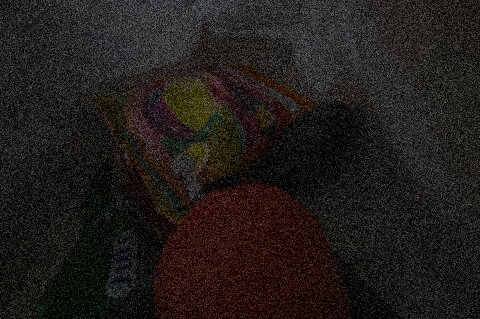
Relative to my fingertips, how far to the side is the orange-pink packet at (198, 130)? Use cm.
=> left by 3.2
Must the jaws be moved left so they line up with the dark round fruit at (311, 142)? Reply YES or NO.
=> NO
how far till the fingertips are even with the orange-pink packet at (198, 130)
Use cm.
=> 5.2
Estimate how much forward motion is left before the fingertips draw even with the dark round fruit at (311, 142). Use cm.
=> 4.3
